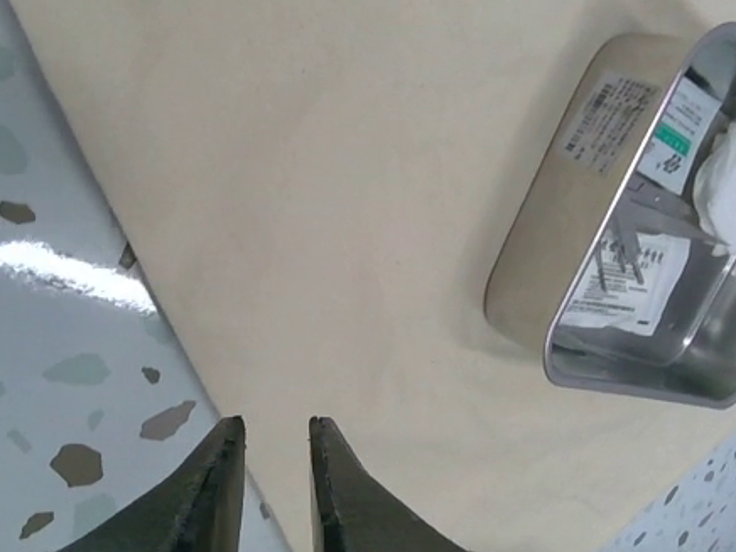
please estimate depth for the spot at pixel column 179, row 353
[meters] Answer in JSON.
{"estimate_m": 0.227}
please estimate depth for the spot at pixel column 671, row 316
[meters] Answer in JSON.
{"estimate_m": 0.428}
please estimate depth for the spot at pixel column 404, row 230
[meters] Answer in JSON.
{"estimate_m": 0.268}
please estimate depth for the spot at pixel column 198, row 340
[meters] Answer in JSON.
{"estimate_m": 0.229}
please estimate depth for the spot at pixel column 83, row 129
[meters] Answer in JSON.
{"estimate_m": 0.182}
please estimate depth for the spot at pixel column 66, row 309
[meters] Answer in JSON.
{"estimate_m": 0.197}
